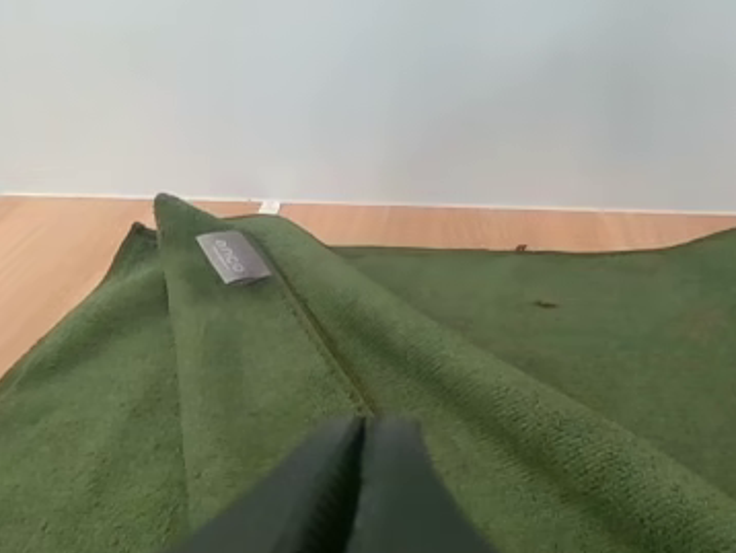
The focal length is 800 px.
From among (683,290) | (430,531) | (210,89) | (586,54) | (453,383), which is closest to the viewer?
(430,531)

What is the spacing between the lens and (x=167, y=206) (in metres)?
0.43

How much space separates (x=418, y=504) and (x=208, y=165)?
441 millimetres

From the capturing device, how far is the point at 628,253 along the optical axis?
1.379ft

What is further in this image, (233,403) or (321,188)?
(321,188)

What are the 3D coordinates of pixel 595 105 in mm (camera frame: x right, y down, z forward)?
(130, -98, 444)

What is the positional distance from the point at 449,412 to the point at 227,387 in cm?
9.5

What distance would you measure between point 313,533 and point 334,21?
395mm

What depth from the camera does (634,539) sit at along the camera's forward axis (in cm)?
26.1

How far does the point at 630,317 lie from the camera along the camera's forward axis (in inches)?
14.60

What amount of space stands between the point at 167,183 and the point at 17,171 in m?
0.10

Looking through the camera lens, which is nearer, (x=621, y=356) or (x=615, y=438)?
(x=615, y=438)

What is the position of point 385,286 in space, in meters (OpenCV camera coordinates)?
(0.010, 0.005, 0.411)

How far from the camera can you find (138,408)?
1.133 feet

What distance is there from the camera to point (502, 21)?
426mm

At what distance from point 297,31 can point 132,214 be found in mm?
154

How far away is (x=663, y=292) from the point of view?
386 mm

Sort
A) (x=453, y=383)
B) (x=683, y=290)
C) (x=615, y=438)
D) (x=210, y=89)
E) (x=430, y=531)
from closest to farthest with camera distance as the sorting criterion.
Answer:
1. (x=430, y=531)
2. (x=615, y=438)
3. (x=453, y=383)
4. (x=683, y=290)
5. (x=210, y=89)

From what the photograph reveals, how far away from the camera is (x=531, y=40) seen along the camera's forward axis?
43.0 centimetres

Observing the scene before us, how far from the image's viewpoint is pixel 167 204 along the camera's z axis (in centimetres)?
43.6

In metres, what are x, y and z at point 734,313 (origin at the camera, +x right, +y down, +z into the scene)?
(0.174, 0.018, 0.363)

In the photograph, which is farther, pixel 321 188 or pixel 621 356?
pixel 321 188

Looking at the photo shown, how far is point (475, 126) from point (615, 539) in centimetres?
26.8
